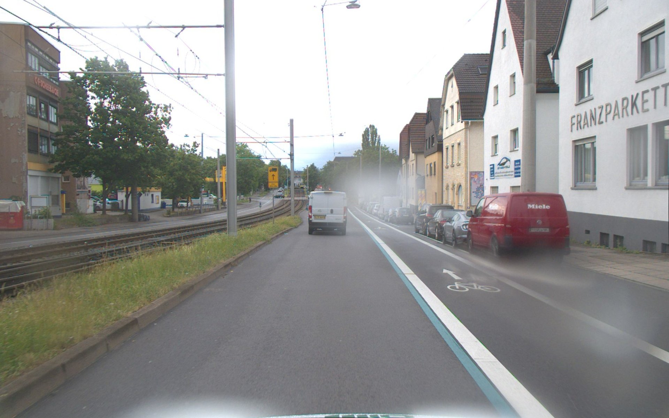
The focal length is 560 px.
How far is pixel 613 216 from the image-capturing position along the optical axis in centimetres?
1950

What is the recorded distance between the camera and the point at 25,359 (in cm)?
503

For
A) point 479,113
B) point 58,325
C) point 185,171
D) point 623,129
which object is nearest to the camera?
point 58,325

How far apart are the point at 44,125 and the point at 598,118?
160 ft

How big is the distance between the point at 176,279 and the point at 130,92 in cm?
4824

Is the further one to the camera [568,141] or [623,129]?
[568,141]

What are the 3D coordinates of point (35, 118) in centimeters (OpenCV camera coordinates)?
(-2691, -731, 4973)

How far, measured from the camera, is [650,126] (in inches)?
666

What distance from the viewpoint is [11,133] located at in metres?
47.3

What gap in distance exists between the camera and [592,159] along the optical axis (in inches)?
840

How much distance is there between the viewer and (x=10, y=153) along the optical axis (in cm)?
4733

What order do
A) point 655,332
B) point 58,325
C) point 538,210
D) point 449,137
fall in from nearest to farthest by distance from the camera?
point 58,325
point 655,332
point 538,210
point 449,137

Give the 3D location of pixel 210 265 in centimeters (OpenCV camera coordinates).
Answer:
(-287, 127, 1248)

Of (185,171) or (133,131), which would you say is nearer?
(133,131)

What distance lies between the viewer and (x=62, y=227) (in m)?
41.8

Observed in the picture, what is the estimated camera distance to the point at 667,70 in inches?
631

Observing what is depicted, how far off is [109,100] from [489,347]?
52669 mm

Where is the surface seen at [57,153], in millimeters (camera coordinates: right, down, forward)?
(-26001, -4580, 51751)

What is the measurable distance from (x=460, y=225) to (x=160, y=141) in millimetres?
40401

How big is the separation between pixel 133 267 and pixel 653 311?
8818 millimetres

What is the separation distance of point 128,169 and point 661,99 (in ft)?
158

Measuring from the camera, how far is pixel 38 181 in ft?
166

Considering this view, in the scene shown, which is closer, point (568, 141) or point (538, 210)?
point (538, 210)
